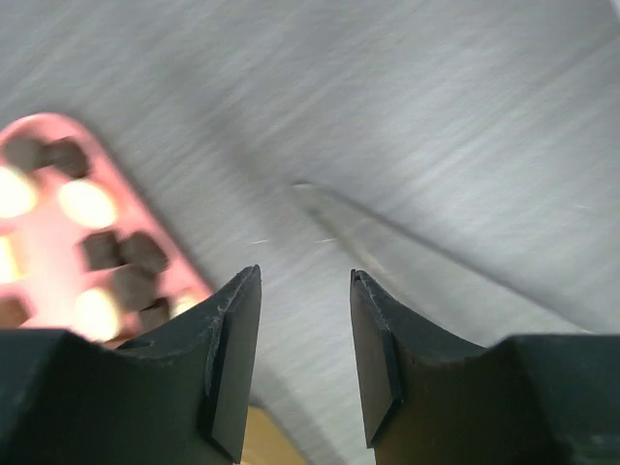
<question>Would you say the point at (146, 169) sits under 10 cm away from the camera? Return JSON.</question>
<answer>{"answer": false}</answer>
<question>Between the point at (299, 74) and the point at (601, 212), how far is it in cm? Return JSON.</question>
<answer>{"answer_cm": 23.4}</answer>
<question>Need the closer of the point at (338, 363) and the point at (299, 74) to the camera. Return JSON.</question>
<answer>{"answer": "point at (299, 74)"}</answer>
